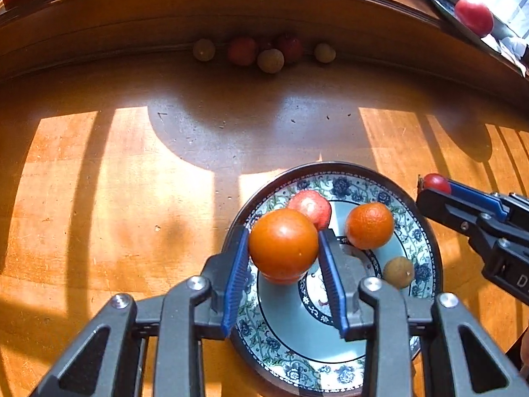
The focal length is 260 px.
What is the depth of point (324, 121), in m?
0.24
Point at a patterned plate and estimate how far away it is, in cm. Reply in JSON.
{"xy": [427, 239], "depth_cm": 18.8}
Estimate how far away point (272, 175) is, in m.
0.20
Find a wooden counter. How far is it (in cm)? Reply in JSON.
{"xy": [103, 176], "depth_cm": 17.1}
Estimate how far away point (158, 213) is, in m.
0.17
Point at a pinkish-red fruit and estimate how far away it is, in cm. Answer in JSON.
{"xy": [311, 206], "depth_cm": 16.1}
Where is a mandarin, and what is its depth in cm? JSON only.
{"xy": [370, 226], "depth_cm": 16.1}
